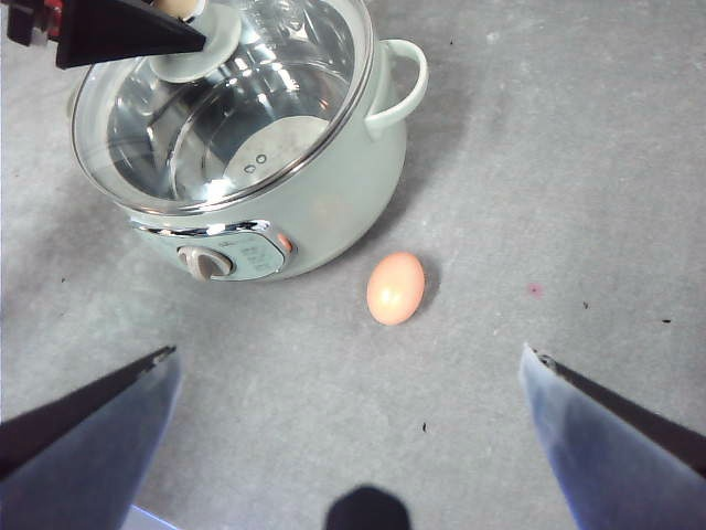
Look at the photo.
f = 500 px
**Question:** Determine how far the end effector tips are from the pot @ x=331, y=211. Answer in centimeters.
**Answer:** 23.7 cm

**Question:** Camera view: the egg left or right of the gripper?
**Answer:** Right

**Question:** Distance from the jaw tips to the egg along the approach axis? Answer in centimeters.
**Answer:** 22.3 cm

